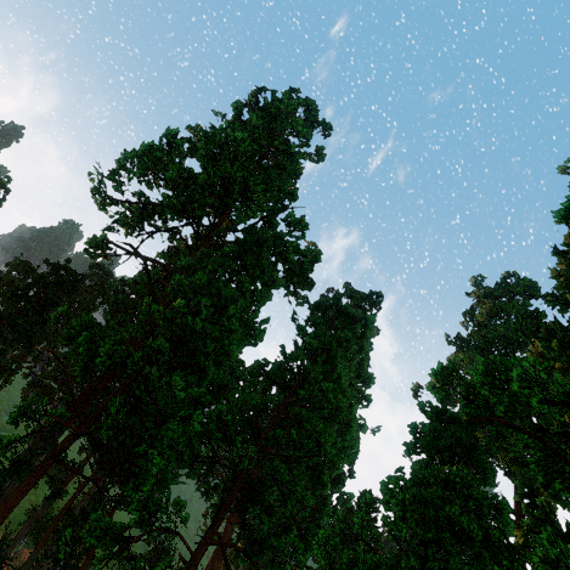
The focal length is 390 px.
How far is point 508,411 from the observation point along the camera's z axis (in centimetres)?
1534

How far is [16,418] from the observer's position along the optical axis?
20.1 meters

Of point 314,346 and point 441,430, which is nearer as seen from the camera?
point 441,430

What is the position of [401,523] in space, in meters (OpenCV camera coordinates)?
(4.11, 8.48, 15.42)

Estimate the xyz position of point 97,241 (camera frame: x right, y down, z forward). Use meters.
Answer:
(-15.76, -3.75, 31.27)

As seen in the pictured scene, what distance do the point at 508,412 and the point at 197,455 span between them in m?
17.9

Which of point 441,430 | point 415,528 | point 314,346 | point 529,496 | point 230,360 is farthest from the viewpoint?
point 529,496

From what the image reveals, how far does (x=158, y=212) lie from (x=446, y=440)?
85.3ft

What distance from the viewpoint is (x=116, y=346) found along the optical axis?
21.0m

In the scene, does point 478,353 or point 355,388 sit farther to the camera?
point 478,353

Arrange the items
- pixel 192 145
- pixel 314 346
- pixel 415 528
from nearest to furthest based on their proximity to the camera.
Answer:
1. pixel 415 528
2. pixel 314 346
3. pixel 192 145

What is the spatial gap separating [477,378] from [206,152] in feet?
67.0

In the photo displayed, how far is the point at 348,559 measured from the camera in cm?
1633

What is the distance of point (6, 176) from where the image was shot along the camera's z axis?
50304 millimetres

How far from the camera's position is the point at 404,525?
15.3 m

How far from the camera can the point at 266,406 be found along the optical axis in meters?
25.5

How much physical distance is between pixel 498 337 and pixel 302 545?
4460 cm

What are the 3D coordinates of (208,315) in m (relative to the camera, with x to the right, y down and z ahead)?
(-4.61, 1.66, 22.85)

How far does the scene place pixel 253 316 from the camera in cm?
2375

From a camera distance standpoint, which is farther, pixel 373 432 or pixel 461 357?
pixel 461 357

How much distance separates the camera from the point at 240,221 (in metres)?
41.1

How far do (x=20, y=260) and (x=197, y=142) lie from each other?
96.5 feet

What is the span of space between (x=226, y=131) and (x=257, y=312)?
41.3 feet
